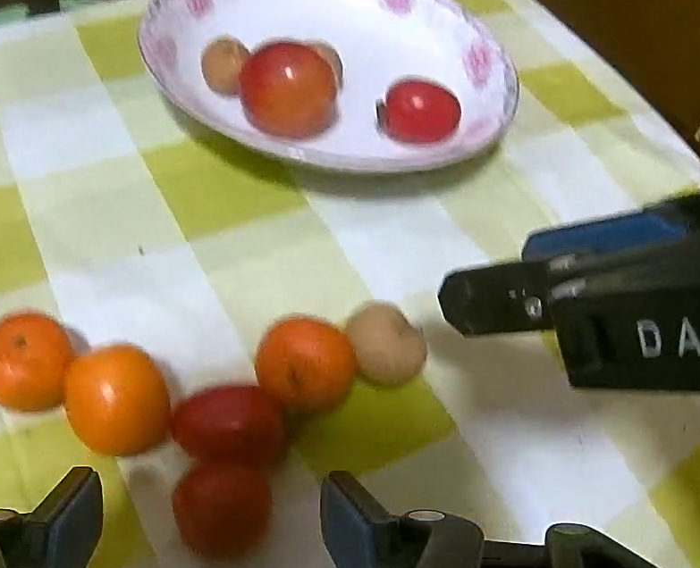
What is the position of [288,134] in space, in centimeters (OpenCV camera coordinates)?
(-2.6, -6.6, 28.8)

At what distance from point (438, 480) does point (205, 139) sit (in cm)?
18.2

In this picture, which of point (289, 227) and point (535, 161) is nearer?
point (289, 227)

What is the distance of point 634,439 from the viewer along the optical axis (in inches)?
9.70

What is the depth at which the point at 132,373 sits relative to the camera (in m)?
0.19

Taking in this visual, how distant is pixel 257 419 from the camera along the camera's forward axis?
19.6cm

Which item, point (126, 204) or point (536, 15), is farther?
point (536, 15)

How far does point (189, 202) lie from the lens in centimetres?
27.3

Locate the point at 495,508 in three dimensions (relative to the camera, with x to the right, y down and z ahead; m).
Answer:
(0.052, 0.075, 0.217)

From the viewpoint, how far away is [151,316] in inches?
9.22

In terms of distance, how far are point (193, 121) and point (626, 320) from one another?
0.24m

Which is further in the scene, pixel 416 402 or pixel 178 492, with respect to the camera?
pixel 416 402

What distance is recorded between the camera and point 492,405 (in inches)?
9.57

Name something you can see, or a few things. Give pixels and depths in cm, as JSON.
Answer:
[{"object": "red tomato", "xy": [223, 507], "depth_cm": 17.6}]

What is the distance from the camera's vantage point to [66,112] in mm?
292

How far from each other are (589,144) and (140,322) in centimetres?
26.3

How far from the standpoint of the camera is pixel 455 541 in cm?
9.7

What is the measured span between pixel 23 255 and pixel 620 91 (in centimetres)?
36.4
